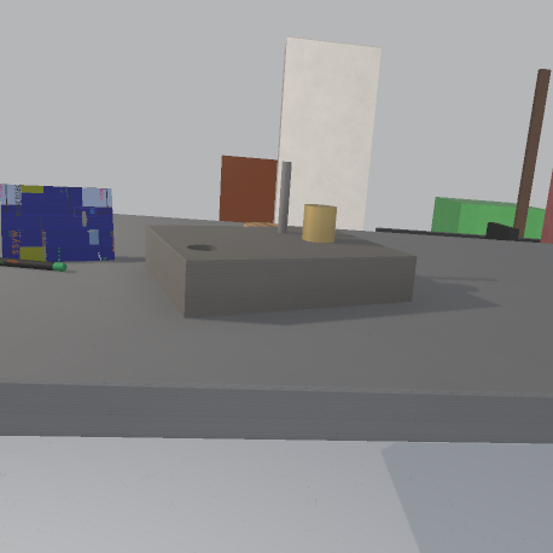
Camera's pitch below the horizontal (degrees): 13
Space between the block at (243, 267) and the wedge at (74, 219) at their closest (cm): 3.8
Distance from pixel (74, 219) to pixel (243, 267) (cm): 22.0
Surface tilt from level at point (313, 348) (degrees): 0
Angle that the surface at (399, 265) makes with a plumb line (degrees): 0
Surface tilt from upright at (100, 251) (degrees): 16
